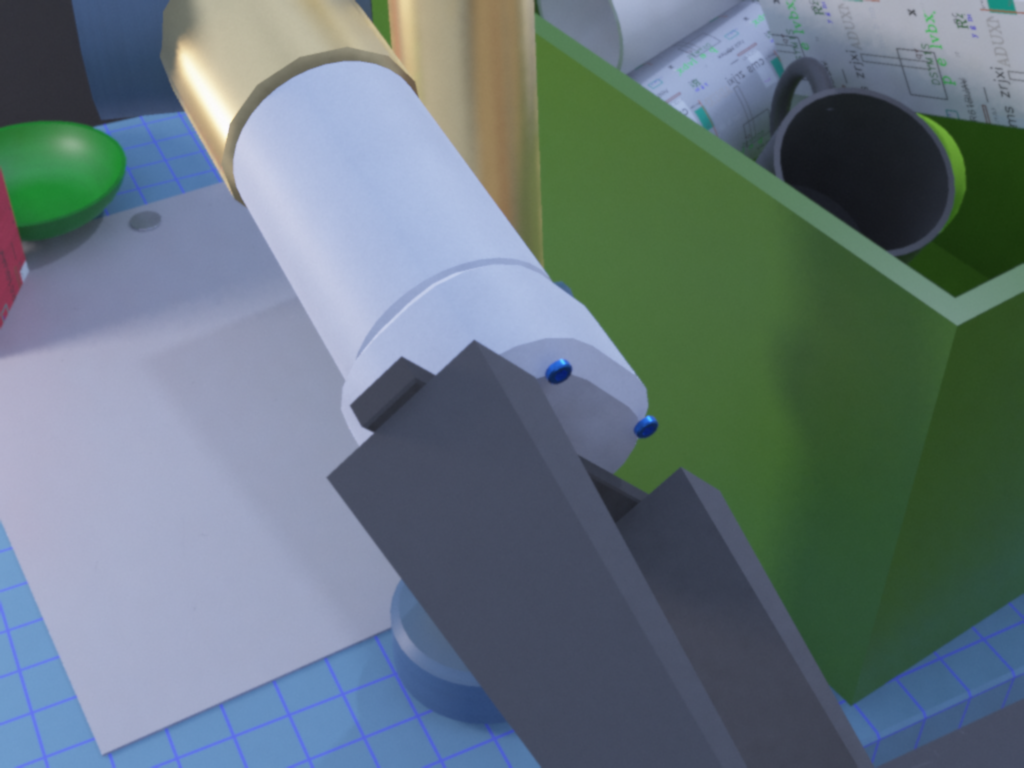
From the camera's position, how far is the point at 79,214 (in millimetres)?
867

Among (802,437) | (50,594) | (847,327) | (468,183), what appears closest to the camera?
(468,183)

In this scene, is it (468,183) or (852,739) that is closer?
(852,739)

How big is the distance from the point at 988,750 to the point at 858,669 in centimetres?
114.5

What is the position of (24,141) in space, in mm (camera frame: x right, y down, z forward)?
(-320, -159, 940)

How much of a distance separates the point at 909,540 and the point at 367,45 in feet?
1.136

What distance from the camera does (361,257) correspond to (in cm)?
27.9

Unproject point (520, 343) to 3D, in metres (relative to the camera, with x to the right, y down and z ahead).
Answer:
(0.001, -0.007, 0.251)

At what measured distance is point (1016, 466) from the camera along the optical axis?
1.952 feet

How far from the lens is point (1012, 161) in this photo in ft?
2.688

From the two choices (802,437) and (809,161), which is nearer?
(802,437)

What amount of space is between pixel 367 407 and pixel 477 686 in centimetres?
39.8

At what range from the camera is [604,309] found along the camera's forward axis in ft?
2.256

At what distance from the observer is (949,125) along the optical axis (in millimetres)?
849

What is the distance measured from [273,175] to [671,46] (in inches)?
19.57

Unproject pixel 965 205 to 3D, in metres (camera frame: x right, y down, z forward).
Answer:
(0.273, -0.107, 0.862)

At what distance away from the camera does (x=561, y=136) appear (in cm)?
66.1

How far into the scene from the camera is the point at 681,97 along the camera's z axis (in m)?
0.730

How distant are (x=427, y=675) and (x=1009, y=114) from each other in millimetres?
362

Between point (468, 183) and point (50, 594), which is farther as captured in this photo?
point (50, 594)

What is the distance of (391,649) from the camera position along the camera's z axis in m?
0.663

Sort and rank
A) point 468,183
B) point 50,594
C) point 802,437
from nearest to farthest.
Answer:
1. point 468,183
2. point 802,437
3. point 50,594

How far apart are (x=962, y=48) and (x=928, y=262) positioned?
0.257 meters
